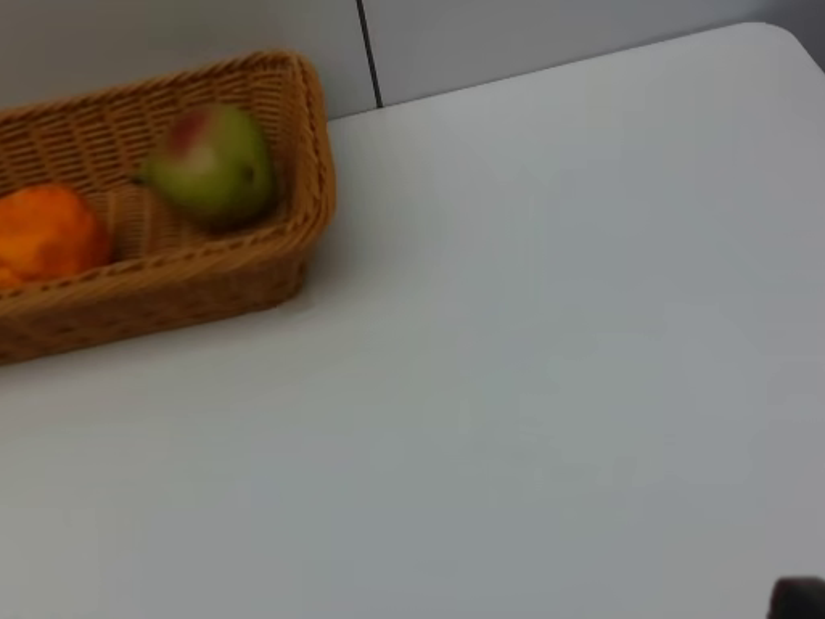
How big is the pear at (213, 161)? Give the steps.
True size ≈ 7.1 cm
Opposite edges: (171, 129), (271, 205)
Size in the image = √((271 - 171)² + (205 - 129)²) = 126 px
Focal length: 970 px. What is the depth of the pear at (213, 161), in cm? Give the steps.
Distance = focal length · true size / size in the image = 970 · 7.1 / 126 = 54.7 cm
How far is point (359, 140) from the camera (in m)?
0.645
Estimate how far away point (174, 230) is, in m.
0.607
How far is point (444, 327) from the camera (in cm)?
51.8
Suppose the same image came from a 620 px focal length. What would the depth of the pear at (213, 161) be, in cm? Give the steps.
Distance = focal length · true size / size in the image = 620 · 7.1 / 126 = 34.9 cm
